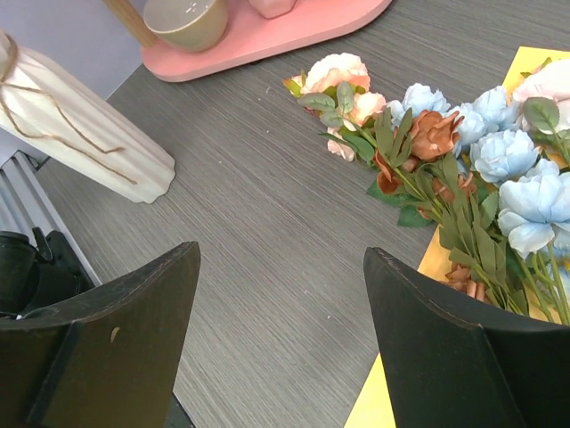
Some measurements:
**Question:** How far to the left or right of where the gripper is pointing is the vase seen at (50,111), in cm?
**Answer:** 20.8 cm to the left

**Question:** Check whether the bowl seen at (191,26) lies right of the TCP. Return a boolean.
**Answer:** False

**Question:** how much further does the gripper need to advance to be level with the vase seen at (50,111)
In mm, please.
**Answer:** Approx. 184 mm

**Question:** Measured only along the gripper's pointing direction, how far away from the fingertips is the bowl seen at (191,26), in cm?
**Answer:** Approx. 37.1 cm

